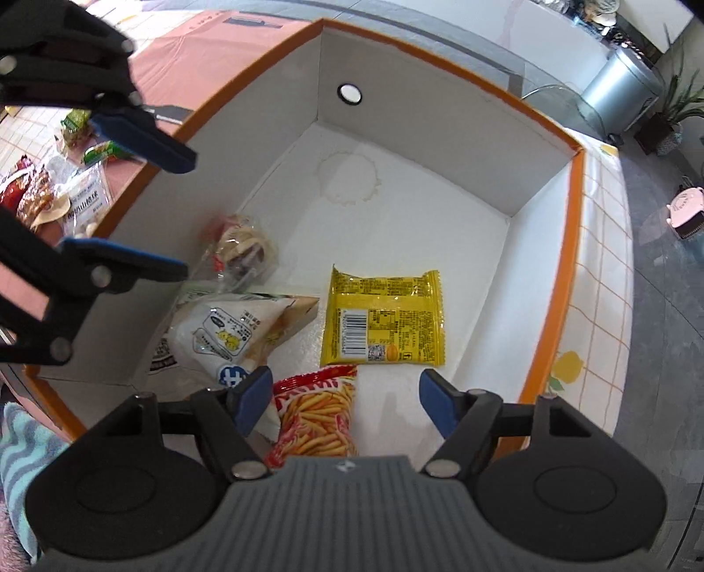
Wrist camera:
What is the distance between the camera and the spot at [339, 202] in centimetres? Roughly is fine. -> 26
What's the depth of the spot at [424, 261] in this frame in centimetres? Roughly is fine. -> 26
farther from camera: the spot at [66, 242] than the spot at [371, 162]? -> no
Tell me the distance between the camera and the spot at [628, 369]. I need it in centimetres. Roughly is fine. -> 25
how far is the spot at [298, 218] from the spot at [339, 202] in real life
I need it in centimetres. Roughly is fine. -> 4
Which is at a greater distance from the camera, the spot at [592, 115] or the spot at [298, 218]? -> spot at [592, 115]
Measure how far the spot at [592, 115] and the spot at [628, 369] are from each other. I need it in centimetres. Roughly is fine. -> 134
